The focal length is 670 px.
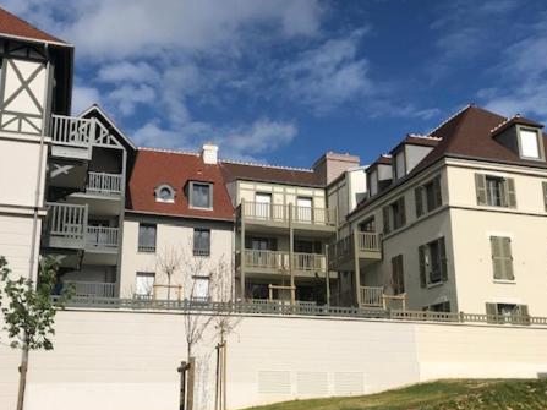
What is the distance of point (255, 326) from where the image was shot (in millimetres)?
21593

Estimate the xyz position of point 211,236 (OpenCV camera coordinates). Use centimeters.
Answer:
(-312, 159, 3355)

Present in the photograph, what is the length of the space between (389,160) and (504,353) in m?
14.2

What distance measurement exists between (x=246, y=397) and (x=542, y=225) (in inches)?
648

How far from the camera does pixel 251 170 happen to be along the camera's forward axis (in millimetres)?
39105

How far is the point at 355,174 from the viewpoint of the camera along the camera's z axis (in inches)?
1488

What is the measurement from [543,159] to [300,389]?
17.2m

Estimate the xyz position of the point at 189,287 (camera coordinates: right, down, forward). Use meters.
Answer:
(-4.06, 3.94, 32.20)

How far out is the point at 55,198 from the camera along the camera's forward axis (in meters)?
26.9

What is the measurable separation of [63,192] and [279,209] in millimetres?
12550

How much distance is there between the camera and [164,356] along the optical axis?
2042cm

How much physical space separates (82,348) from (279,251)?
1659 centimetres

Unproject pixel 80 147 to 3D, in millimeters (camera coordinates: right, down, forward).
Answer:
(-6726, -1996, 23443)

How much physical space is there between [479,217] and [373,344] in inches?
371

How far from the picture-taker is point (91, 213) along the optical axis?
30.0m

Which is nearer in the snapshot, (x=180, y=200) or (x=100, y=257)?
(x=100, y=257)

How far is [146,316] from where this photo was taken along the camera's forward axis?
20.6 meters

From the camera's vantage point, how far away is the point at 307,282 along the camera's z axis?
35959mm

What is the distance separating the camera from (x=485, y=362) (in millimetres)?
23473

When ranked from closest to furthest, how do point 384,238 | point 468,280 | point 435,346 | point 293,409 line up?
1. point 293,409
2. point 435,346
3. point 468,280
4. point 384,238

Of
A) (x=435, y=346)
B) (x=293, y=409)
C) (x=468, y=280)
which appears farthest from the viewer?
(x=468, y=280)

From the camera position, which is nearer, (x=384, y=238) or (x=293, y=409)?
(x=293, y=409)

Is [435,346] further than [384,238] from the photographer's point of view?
No
